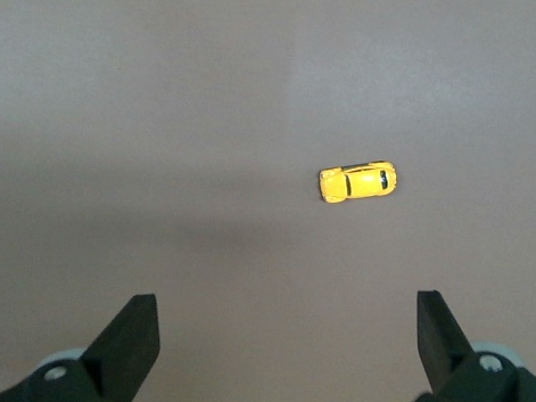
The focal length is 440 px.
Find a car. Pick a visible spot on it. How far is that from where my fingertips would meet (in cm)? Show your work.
Where the fingertips would meet: at (288, 298), depth ≈ 16.4 cm
Car: at (357, 180), depth ≈ 60.2 cm
Ahead = object depth - fingertip depth = 60.2 - 16.4 = 43.8 cm
Right of the fingertips ≈ 6.5 cm
Down from the fingertips ≈ -0.2 cm
Straight-line distance = sqrt(ahead^2 + right^2 + down^2) = sqrt(43.8^2 + 6.5^2 + (-0.2)^2) = 44.3 cm
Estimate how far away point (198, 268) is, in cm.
64.1
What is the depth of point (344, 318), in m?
0.64
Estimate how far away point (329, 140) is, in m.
0.64
